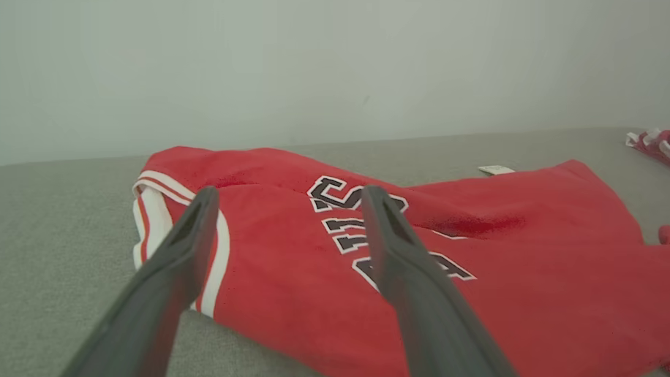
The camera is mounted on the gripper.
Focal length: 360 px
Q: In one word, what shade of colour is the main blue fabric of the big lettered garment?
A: Red
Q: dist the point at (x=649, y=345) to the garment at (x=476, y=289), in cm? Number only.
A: 8.1
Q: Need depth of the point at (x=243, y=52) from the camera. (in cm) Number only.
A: 48.9
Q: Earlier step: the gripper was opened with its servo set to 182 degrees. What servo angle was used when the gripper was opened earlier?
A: 182 degrees
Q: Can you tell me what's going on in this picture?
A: Two dark gripper fingers reach toward a crumpled garment with bold lettering, lying on a grey surface in front of a pale wall.
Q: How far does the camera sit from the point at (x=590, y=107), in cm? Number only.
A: 75.4
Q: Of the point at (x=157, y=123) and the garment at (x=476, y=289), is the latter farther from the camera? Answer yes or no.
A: No.
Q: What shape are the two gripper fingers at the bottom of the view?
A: They are long and narrow, tapering toward their tips.
